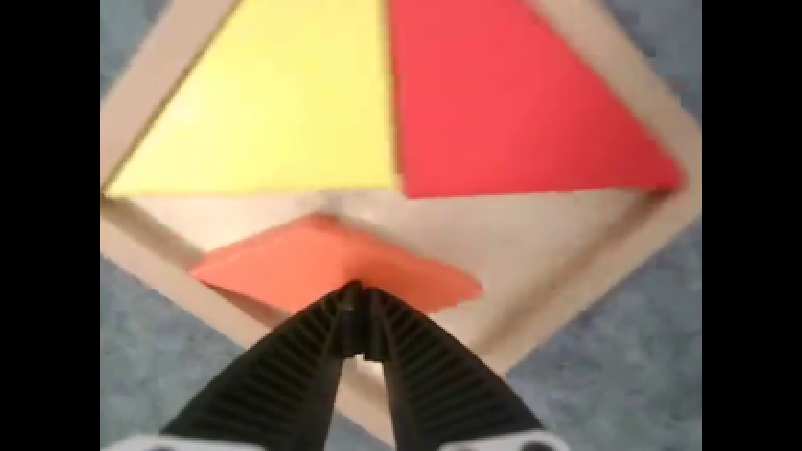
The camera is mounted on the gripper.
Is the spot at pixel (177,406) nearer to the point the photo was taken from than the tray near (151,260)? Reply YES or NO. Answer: NO
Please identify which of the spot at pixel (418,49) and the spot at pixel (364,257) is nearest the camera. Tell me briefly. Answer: The spot at pixel (418,49) is nearer.
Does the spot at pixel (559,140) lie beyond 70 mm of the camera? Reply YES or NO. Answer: YES
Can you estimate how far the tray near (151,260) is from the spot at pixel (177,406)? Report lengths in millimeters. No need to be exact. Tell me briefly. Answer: Approximately 56 mm.
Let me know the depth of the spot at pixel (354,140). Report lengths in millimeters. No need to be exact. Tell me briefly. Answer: Looks like 111 mm.
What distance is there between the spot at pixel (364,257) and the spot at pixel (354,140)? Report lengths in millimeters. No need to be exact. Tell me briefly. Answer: It's about 31 mm.
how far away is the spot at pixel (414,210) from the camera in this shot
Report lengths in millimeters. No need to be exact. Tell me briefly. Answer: That's 123 mm.
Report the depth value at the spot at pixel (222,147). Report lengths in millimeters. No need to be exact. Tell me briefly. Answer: Maybe 111 mm.
